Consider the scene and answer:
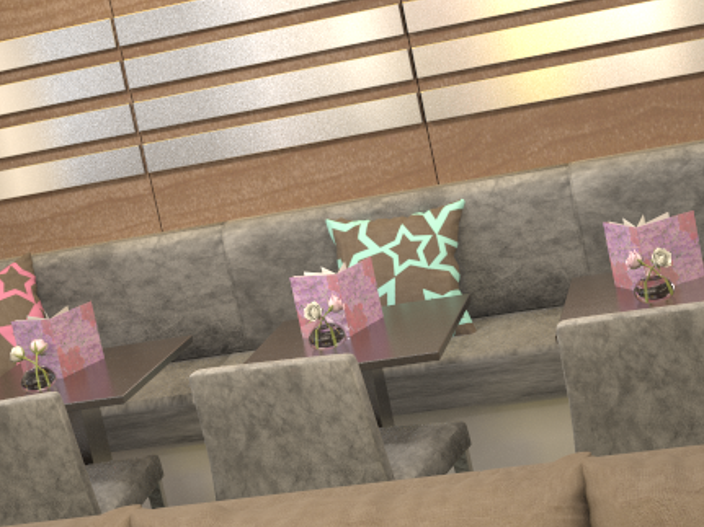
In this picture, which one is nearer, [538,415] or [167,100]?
[538,415]

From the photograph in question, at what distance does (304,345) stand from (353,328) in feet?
0.41

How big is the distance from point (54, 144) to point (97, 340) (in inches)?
38.5

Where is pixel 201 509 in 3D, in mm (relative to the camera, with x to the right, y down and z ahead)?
(-258, 420, 2513)

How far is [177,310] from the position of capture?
4439mm

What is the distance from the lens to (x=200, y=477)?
13.9ft

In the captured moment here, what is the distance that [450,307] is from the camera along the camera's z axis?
360cm

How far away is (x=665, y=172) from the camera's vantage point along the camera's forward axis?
13.2 ft

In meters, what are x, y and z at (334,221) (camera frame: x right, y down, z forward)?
(-0.05, -0.13, 4.25)

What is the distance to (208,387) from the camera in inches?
120

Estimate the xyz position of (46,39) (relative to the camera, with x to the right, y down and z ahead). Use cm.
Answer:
(-96, -70, 450)

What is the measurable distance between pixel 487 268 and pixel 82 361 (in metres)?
1.19

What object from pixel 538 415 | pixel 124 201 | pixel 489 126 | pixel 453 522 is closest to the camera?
pixel 453 522

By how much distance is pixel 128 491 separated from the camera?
343 centimetres

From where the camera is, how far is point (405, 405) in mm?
3924

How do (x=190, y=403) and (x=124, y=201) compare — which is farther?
(x=124, y=201)

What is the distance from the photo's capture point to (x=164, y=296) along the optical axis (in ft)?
14.5

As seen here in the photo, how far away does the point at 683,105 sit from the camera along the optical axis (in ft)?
13.6

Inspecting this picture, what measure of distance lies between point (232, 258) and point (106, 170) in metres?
0.54

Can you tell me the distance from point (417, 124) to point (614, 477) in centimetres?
216

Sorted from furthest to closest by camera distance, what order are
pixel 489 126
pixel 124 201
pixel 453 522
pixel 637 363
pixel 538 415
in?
1. pixel 124 201
2. pixel 489 126
3. pixel 538 415
4. pixel 637 363
5. pixel 453 522

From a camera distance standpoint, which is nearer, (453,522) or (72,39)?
(453,522)

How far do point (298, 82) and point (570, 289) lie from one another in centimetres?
124
